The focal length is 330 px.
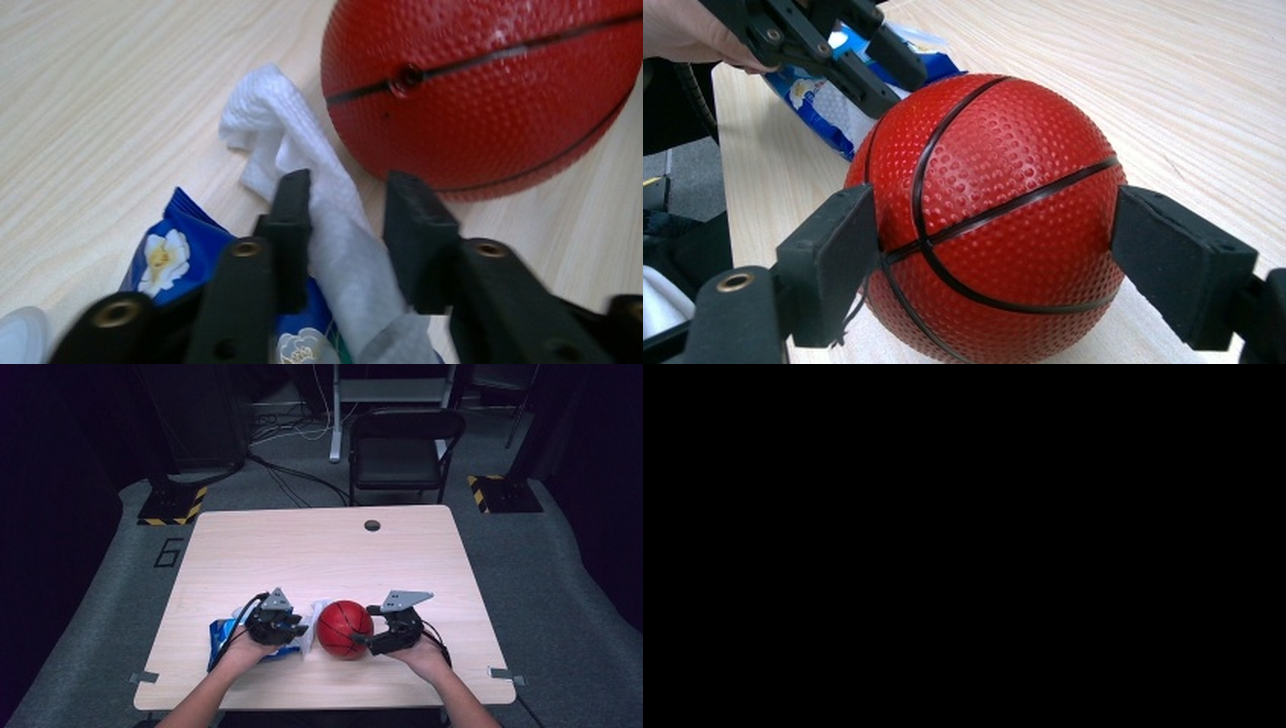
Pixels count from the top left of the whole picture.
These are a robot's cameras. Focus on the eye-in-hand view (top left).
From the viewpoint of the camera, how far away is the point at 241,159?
0.195 m

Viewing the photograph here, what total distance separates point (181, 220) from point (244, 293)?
57mm

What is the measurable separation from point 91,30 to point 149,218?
0.517 feet

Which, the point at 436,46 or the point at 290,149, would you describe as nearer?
the point at 436,46

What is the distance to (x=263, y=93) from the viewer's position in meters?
0.130

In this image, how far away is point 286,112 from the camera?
125 mm

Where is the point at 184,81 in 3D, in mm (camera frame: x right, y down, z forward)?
(-91, -67, 218)

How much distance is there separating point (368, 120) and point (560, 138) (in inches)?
2.70

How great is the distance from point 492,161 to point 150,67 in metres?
0.217

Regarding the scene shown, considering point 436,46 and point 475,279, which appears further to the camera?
point 436,46

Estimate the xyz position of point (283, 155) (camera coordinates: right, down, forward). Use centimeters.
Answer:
(-1.6, -1.1, 13.7)

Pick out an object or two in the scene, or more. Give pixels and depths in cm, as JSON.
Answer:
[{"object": "white wipe", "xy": [319, 197], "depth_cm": 10.8}]

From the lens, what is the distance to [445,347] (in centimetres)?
15.7

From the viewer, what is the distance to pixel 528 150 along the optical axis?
0.118m

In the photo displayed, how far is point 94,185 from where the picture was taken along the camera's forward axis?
18.3 centimetres

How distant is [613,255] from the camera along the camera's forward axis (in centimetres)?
18.2

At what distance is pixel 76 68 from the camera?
8.59 inches
